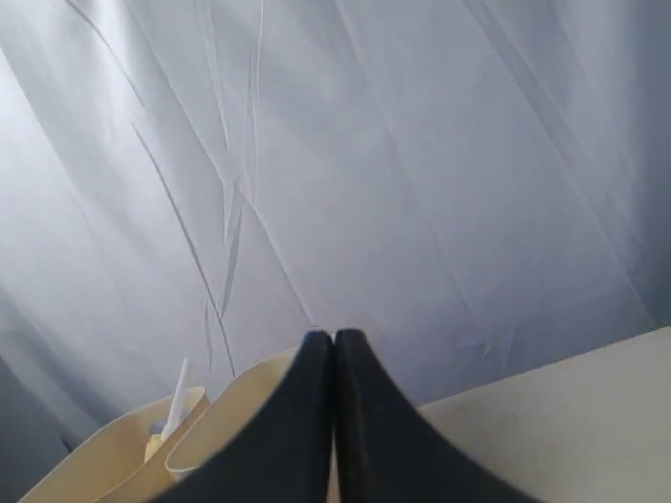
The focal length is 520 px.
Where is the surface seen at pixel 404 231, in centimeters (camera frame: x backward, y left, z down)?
(-80.8, -11.0, 0.2)

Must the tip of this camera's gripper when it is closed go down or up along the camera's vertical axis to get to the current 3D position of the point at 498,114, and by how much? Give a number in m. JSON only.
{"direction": "up", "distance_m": 0.197}

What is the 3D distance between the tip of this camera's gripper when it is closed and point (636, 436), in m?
0.491

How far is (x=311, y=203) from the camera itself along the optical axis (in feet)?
2.726

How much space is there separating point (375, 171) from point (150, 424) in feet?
1.645

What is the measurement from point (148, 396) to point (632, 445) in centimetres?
80.4

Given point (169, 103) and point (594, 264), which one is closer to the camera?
point (594, 264)

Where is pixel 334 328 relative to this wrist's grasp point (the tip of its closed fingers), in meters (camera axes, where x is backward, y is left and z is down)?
(-0.748, -0.003, 0.134)

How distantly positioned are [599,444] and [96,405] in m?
0.882

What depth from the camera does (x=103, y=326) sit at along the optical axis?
3.155 ft

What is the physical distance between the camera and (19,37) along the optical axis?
874 mm

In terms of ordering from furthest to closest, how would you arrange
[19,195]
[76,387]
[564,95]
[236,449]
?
[76,387], [19,195], [564,95], [236,449]

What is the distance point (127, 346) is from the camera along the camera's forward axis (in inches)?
37.83

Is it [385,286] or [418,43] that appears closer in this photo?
[418,43]

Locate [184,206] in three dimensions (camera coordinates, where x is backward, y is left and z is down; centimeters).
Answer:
(-87.6, 25.3, -3.9)

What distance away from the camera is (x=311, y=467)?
0.066m

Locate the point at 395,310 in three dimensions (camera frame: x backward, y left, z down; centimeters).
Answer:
(-83.8, -10.1, 13.1)

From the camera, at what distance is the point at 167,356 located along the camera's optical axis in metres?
0.948

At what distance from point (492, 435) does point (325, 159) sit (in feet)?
1.477

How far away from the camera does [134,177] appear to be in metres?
0.883

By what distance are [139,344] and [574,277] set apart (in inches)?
29.42

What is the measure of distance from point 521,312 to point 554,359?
89 mm

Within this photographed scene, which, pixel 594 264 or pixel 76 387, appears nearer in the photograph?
pixel 594 264

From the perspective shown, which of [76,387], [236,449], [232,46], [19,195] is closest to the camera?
[236,449]

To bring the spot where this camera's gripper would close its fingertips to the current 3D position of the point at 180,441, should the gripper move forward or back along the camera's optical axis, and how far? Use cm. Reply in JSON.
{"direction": "forward", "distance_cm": 42.0}

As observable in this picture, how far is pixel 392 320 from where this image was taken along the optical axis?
0.843 metres

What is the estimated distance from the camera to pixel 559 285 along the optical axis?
0.777 meters
